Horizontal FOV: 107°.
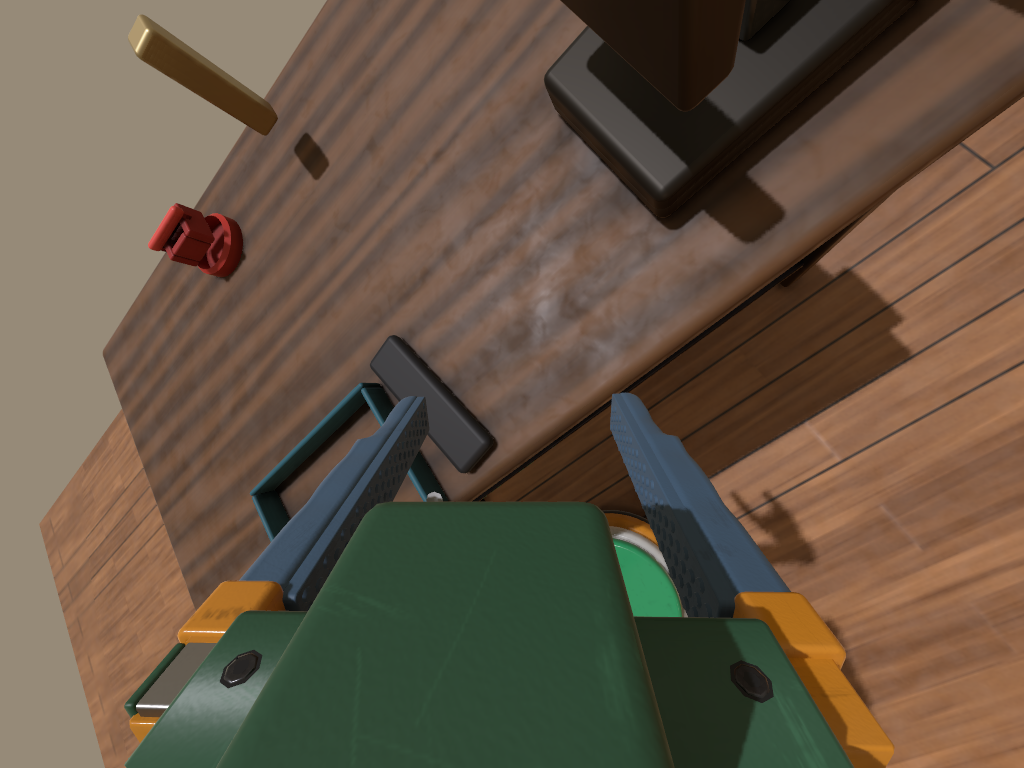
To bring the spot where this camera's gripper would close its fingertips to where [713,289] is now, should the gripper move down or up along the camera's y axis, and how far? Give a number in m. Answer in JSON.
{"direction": "up", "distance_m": 0.098}

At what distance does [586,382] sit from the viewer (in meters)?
0.389

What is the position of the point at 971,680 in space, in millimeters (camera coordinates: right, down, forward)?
(1081, 697, 896)

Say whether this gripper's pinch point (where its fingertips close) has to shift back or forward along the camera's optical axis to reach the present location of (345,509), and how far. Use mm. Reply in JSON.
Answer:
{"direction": "back", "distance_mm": 70}

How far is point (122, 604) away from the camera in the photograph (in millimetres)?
2409

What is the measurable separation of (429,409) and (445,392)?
27 mm

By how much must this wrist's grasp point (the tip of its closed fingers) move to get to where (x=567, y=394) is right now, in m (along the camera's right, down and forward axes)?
(0.055, -0.001, 0.228)

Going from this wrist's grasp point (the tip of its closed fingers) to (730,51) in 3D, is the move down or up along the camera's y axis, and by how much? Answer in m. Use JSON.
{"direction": "up", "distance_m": 0.209}

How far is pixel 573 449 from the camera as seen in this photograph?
50.43 inches

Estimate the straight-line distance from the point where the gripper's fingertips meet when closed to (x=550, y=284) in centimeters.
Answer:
26.8

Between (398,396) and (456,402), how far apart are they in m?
0.077

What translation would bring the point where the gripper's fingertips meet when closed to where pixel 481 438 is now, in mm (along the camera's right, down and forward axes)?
(-36, 47, 245)

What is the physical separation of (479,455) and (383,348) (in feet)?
0.591

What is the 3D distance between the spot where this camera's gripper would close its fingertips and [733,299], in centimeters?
27.7

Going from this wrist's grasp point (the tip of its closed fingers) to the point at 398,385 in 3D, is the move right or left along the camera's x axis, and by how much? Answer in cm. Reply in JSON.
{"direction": "left", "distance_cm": 13.9}

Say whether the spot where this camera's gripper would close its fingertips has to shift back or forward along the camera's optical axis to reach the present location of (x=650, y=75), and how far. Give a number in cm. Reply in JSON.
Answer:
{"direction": "forward", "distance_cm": 8.7}

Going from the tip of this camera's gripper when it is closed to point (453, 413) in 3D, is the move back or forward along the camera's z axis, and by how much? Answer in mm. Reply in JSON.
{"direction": "forward", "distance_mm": 259}

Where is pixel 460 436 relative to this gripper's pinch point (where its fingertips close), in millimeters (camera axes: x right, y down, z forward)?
(-60, 46, 255)

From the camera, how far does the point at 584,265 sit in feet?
1.284

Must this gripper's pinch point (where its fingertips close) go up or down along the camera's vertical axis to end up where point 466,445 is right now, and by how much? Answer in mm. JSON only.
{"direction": "down", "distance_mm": 55}
